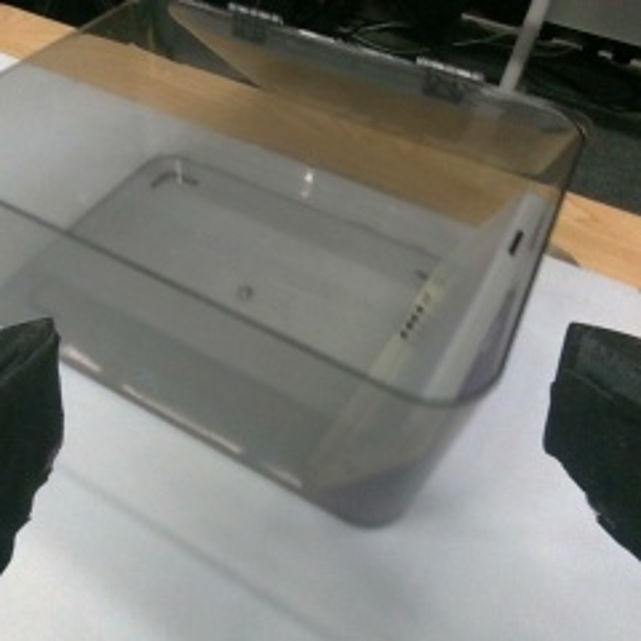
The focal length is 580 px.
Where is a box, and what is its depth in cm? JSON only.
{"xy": [260, 196], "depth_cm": 35.2}
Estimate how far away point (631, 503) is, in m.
0.074
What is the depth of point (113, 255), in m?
0.181
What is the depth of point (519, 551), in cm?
22.3
